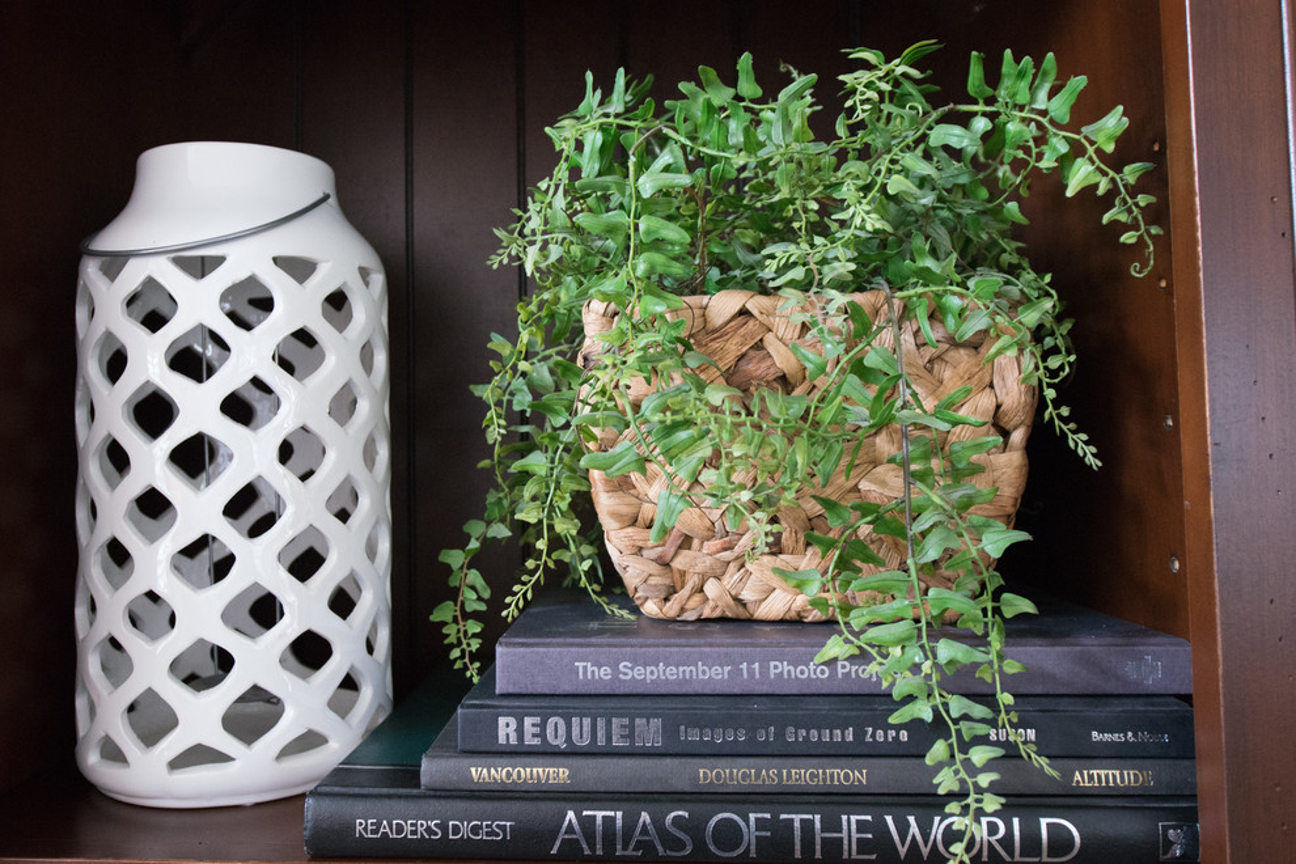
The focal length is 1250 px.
estimated 3D distance, the woven wicker basket planter at (770, 361) to the black book spine at (787, 775): 164 millimeters
estimated 3D distance, pixel (142, 79) to the white ceramic vase at (232, 483): 259 millimeters
estimated 3D distance, pixel (197, 106) to pixel (900, 8): 406 millimeters
the white ceramic vase at (232, 483) range from camera: 542 millimeters
sensor-to-black book spine at (787, 775) distance: 490 millimeters
camera-nearest of the woven wicker basket planter at (770, 361) and pixel (900, 8): the woven wicker basket planter at (770, 361)
further back: pixel (1284, 174) or pixel (197, 106): pixel (197, 106)
